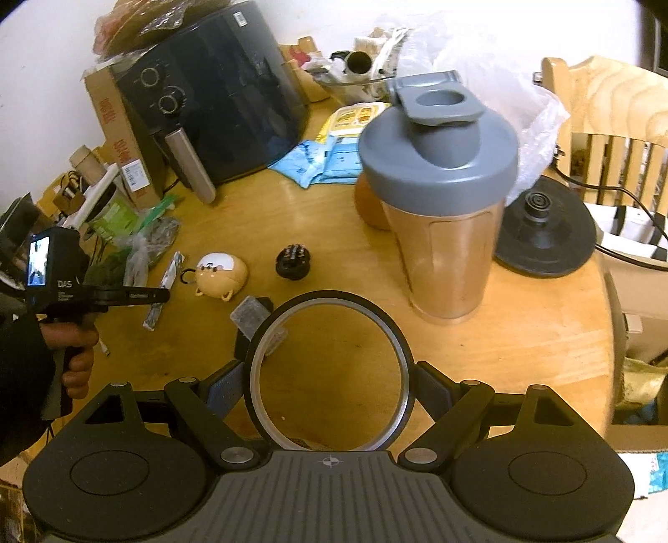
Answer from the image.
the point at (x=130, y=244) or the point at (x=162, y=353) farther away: the point at (x=130, y=244)
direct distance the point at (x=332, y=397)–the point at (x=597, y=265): 30.8 centimeters
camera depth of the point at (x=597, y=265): 24.2 centimeters
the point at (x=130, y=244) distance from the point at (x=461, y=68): 59.4 centimeters
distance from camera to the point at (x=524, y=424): 6.2 centimeters
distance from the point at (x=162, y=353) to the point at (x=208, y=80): 38.7 centimeters
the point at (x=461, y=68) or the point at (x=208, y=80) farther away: the point at (x=208, y=80)
